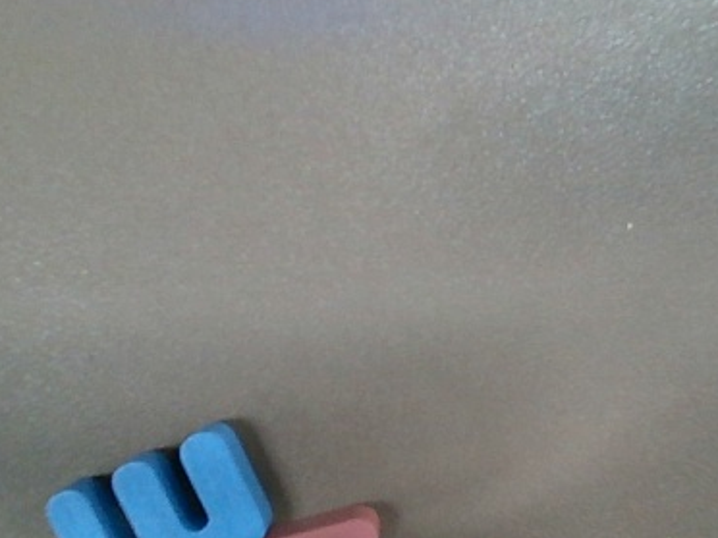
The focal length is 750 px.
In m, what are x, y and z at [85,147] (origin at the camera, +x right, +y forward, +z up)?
(-0.049, 0.142, 0.022)

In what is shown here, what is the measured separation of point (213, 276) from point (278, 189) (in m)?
0.020

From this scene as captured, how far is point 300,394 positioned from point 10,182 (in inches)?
2.57

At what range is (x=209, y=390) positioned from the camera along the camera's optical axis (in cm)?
14.3

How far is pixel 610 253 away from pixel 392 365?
4.6 cm

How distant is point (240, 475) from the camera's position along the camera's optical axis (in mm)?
134

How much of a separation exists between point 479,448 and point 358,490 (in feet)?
0.082

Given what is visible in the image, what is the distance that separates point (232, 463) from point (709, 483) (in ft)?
0.301

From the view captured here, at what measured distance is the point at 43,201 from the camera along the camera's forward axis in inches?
5.63

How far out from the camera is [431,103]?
0.138m

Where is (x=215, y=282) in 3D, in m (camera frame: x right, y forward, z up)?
(-0.026, 0.142, -0.003)

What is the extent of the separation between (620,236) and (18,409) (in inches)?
4.66

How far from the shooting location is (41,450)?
0.145 metres

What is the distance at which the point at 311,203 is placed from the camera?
0.460 ft

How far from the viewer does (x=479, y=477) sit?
0.461 ft

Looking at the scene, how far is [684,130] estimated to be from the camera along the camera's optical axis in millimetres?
136

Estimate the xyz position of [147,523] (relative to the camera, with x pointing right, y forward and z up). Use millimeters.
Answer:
(-38, 133, -46)

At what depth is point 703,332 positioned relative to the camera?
0.137 metres
